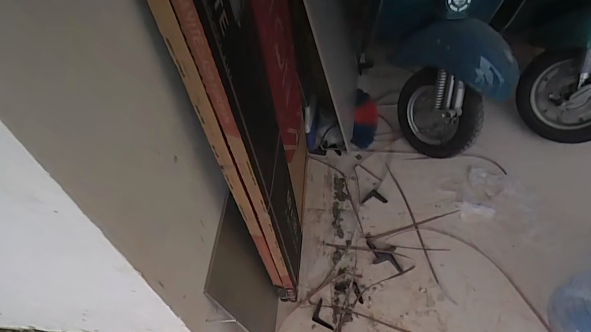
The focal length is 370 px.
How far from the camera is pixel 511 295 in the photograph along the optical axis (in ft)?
3.900

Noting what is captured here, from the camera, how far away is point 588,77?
1.368 metres

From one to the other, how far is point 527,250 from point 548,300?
18.5 cm

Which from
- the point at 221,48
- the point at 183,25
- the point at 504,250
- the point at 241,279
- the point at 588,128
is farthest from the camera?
the point at 588,128

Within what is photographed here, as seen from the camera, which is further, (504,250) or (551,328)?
(504,250)

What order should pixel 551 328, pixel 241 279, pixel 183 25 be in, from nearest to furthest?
pixel 183 25, pixel 241 279, pixel 551 328

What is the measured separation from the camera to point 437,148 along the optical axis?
1504 mm

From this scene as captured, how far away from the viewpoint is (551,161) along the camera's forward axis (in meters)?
1.711

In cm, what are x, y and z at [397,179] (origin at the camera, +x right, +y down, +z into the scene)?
(43.2, 5.6, 154.0)

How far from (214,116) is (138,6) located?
0.183 meters

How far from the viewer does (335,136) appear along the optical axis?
1646mm

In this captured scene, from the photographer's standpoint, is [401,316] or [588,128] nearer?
[401,316]

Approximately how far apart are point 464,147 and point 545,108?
0.465 m

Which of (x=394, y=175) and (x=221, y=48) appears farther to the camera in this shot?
(x=394, y=175)

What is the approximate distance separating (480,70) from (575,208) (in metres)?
0.893

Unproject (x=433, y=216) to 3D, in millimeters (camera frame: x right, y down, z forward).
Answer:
(534, 197, 1396)

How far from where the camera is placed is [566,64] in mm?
1489

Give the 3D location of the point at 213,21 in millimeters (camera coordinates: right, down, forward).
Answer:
(-107, -188, 490)

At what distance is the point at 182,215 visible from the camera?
67.0 cm

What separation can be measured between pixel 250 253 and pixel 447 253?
0.729 meters

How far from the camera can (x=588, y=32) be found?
1411 millimetres

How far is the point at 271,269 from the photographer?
100.8cm

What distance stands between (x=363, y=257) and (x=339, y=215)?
194 mm
